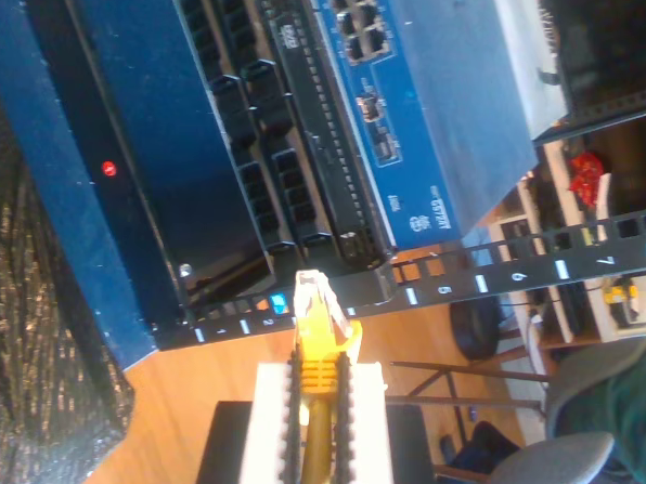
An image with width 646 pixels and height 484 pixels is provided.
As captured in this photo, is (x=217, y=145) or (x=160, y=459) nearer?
(x=217, y=145)

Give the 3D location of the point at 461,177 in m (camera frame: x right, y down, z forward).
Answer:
(0.085, -0.040, 0.406)

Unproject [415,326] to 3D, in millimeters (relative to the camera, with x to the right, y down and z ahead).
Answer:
(354, 323, 2524)

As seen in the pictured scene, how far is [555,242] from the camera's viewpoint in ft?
1.201

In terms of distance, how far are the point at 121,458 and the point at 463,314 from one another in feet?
5.789

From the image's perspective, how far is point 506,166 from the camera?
490 millimetres

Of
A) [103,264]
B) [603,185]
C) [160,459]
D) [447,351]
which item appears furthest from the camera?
[447,351]

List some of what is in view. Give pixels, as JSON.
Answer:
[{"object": "cable", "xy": [320, 349]}]

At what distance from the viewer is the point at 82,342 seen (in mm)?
421

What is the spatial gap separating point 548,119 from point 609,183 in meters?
1.784

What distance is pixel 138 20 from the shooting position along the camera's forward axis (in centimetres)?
46.0

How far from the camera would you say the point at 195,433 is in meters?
1.499

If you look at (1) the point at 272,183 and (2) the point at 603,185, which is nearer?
(1) the point at 272,183

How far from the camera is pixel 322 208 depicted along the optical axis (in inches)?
16.14

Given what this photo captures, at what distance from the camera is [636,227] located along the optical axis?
343mm

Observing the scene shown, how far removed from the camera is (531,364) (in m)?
2.716

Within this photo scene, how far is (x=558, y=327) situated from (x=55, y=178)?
8.195 ft

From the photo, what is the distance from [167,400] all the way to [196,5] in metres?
1.177
